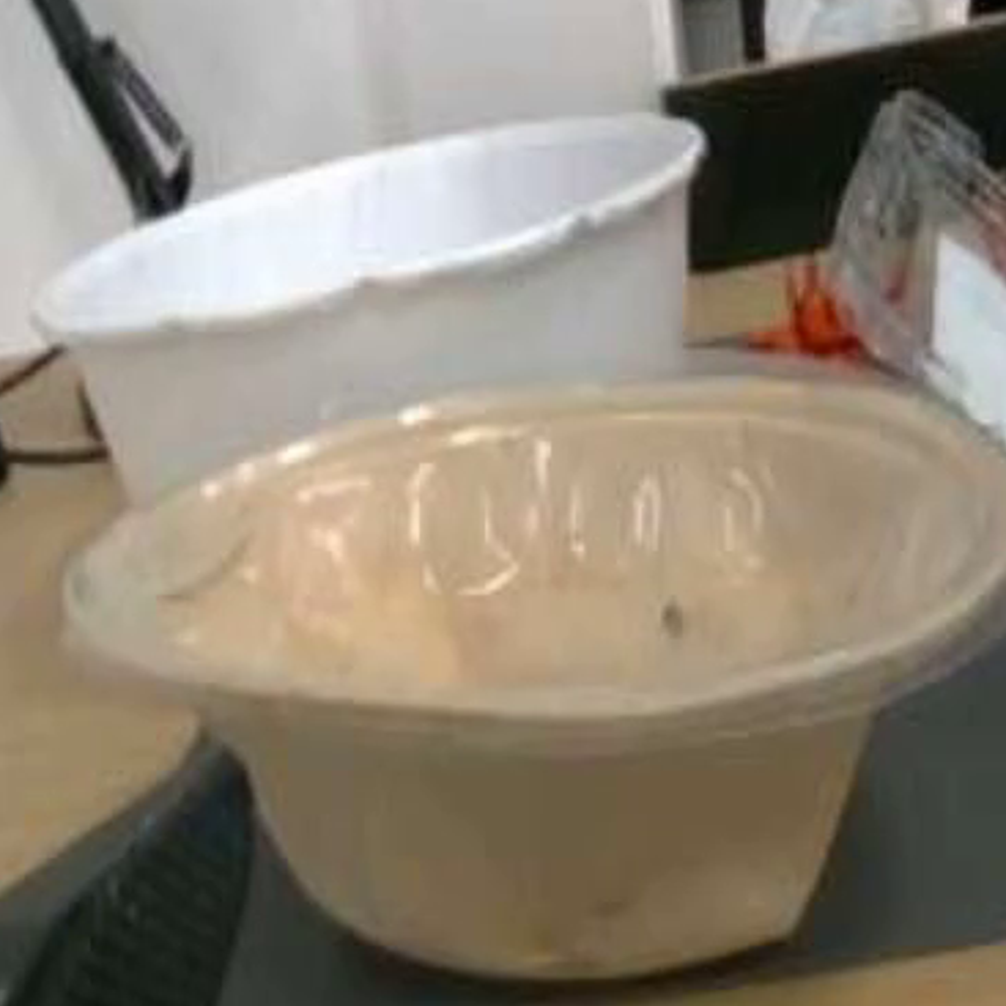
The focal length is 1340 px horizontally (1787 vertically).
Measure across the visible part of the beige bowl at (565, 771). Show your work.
True size ≈ 12.6 cm
Edge pixels: (532, 392), (583, 977)
Size in pixels = sqrt((583 - 532)^2 + (977 - 392)^2) = 587 px
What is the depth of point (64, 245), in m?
0.807
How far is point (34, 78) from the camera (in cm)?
77.5
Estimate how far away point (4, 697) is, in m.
0.418
